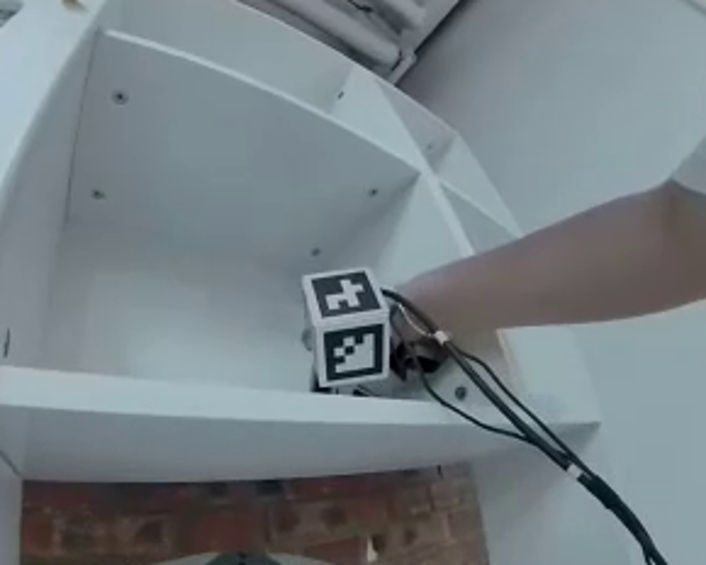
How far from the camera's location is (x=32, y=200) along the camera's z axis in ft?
0.520

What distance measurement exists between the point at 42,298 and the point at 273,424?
10.27 inches

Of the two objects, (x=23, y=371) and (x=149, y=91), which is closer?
(x=23, y=371)

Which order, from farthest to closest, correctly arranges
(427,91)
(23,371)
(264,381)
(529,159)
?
1. (427,91)
2. (529,159)
3. (264,381)
4. (23,371)

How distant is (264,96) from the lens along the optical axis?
35.5 centimetres

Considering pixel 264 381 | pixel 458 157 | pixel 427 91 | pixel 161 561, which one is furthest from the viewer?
pixel 427 91

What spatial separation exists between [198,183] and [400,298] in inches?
10.35

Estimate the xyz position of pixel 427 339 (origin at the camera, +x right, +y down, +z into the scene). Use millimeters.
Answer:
(71, 53, 357)

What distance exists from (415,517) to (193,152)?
2.199 ft

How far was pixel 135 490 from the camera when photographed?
1.039 ft

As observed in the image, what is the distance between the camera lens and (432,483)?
0.667 metres

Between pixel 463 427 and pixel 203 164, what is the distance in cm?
36.7

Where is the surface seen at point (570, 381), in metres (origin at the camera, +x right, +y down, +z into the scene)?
(0.352, 0.139, 0.564)

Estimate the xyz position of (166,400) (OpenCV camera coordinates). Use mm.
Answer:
(-70, 44, 122)

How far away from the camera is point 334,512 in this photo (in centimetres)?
48.4

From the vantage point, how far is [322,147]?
1.394ft

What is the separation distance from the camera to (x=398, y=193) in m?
0.513

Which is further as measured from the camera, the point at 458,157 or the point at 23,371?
the point at 458,157

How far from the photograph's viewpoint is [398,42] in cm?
134.2

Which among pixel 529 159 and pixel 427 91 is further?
pixel 427 91

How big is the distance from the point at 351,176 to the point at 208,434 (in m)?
0.383

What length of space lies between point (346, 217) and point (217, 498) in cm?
41.4

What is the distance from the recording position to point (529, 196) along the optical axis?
1055 mm
